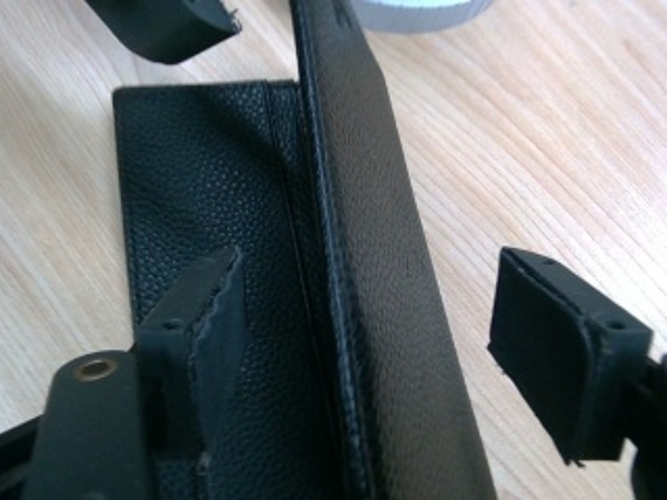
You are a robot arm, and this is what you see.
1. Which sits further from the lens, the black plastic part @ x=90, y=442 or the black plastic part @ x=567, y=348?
black plastic part @ x=567, y=348
